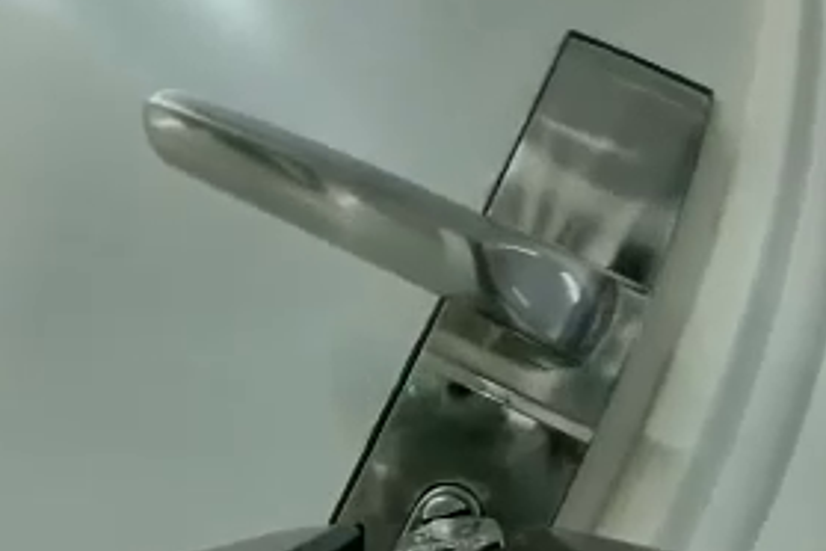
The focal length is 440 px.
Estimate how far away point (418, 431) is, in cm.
14.3
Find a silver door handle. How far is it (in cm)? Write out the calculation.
Location: (525, 285)
Endpoints: (358, 253), (395, 179)
Size in the image = √((395 - 358)² + (253 - 179)²) = 83 px
Real size ≈ 1.9 cm
Distance from the camera = focal length · real size / size in the image = 440 · 1.9 / 83 = 10.1 cm
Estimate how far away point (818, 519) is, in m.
0.10
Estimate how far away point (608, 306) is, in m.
0.10
